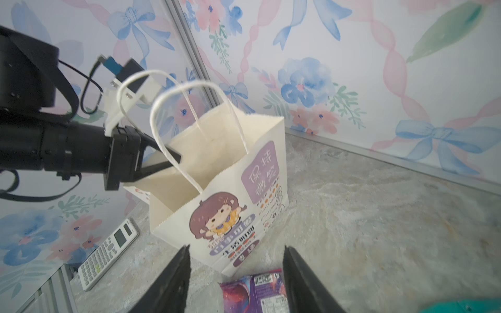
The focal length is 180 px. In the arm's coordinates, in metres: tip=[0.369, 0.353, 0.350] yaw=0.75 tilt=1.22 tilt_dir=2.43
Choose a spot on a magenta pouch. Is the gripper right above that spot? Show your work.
Magenta pouch: pixel (254, 294)
Where the gripper would land: (288, 309)
Offset right in the picture ≈ -0.057 m
Offset up in the picture ≈ 0.020 m
Picture right, in the arm's axes = (cos(yaw), sin(yaw)) = (cos(0.75), sin(0.75)) = (0.732, 0.682)
Picture up, in the arm's axes = (-sin(yaw), cos(yaw)) = (-0.682, 0.732)
Move = offset right × picture right + offset up × picture up = -0.057 × (0.732, 0.682) + 0.020 × (-0.682, 0.732) = (-0.055, -0.024) m
New position = tip + move = (0.369, 0.353) + (-0.055, -0.024) = (0.314, 0.329) m
Length of the move = √((-0.055)² + (-0.024)²) = 0.060 m
Lined up (within 0.02 m)? 0.060 ≥ 0.02, so no
